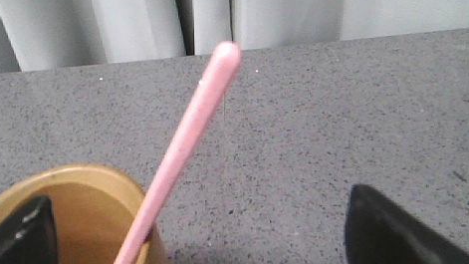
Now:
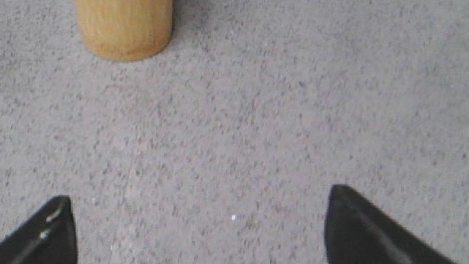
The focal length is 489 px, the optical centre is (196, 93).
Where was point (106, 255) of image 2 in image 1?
out of view
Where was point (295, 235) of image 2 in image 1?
out of view
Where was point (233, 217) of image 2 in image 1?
out of view
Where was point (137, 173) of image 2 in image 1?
out of view
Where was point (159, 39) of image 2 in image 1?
out of view
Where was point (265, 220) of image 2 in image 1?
out of view
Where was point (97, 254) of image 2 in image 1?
out of view
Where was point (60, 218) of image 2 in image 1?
on the gripper
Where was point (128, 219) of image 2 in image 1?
out of view
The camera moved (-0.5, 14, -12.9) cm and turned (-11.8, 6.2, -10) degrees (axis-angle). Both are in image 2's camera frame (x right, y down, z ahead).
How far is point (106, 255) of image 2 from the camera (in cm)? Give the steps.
In image 1: out of view, so can't triangulate
Estimated depth ≈ 29.5 cm
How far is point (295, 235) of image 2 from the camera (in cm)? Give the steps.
In image 1: out of view, so can't triangulate
Estimated depth ≈ 31.0 cm
